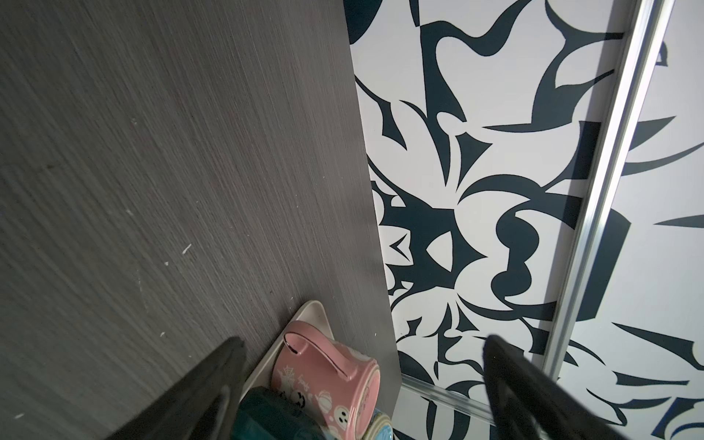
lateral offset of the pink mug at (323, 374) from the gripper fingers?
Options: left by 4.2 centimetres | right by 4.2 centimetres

left by 4.2 centimetres

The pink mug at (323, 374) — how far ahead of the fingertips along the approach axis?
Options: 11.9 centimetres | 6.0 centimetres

11.9 centimetres

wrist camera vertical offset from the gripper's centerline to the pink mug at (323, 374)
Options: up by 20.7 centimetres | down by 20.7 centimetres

down by 20.7 centimetres

